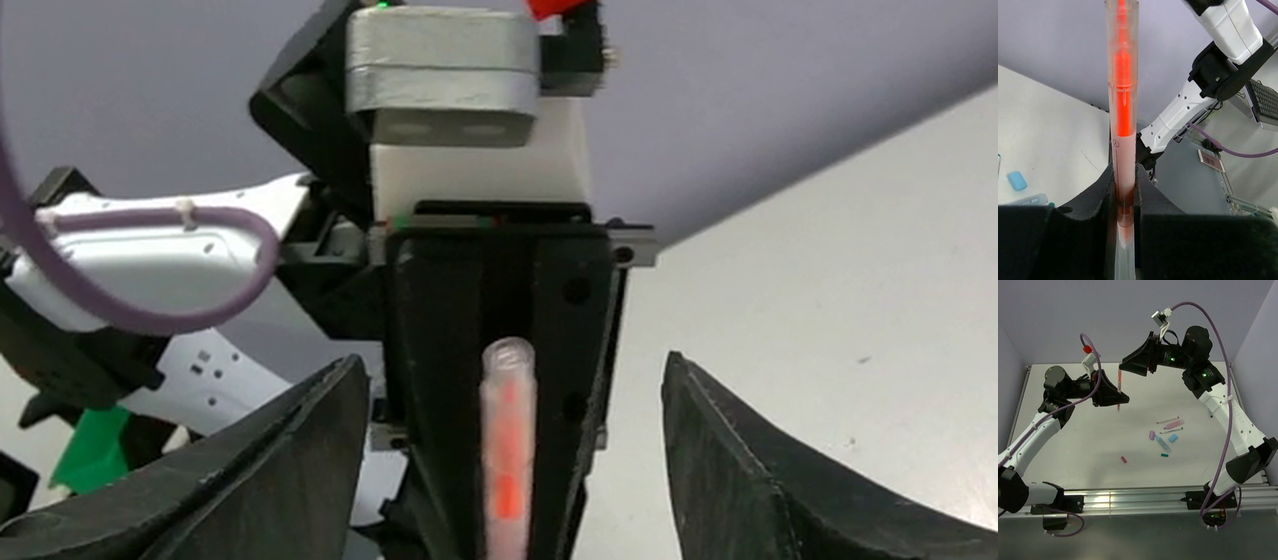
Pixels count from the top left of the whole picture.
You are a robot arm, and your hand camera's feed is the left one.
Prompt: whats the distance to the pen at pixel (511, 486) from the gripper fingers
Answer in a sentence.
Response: The fingertips are 1.6 in from the pen at pixel (511, 486).

